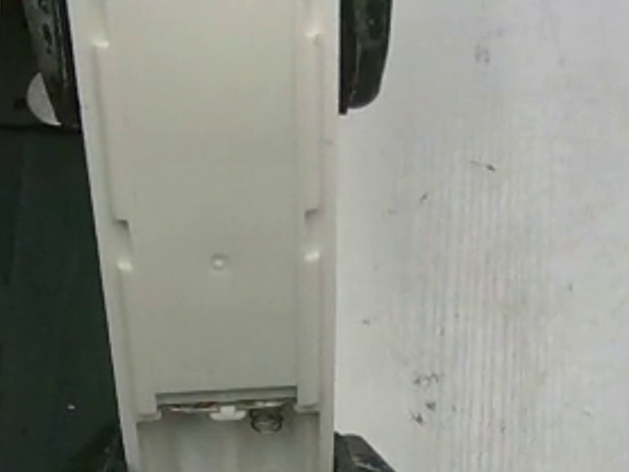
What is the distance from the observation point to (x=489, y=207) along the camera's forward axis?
1.296 feet

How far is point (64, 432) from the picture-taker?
1.215ft

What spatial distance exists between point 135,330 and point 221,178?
2.3cm

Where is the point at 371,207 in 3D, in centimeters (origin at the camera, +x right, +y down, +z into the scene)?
(2.4, -1.2, 39.6)

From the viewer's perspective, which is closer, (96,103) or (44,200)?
(96,103)

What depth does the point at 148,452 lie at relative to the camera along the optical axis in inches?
4.87

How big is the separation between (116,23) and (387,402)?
28.9cm

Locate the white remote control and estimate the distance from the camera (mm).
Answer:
(210,141), 109 mm

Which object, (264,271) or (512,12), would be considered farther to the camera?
(512,12)

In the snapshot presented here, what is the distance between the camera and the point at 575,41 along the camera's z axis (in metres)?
0.416

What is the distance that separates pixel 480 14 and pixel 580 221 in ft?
0.343

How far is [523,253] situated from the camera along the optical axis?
0.389 meters

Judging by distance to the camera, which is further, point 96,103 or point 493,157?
point 493,157

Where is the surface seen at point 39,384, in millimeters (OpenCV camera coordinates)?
(-119, 64, 376)

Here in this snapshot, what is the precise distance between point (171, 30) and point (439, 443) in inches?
11.49

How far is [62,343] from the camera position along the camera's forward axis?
0.381 m

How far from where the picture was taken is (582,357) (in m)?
0.375

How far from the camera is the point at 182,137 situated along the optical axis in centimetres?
10.8
